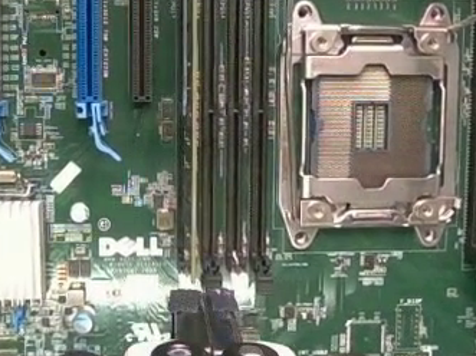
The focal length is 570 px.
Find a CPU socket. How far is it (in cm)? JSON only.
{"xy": [367, 118], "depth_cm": 23.5}
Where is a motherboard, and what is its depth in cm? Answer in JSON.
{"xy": [189, 72], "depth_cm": 23.0}
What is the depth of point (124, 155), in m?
0.234
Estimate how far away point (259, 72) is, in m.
0.233
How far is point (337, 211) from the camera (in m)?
0.237
